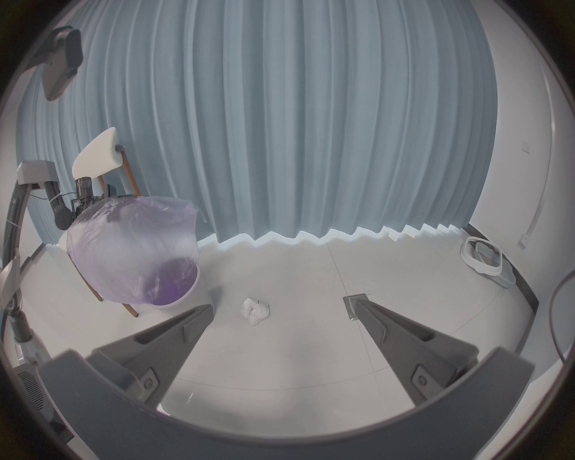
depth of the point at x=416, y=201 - 0.771 metres
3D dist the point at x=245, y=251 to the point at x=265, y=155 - 0.537 metres
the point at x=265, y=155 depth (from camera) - 0.719 metres
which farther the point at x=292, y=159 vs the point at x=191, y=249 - The point at x=292, y=159
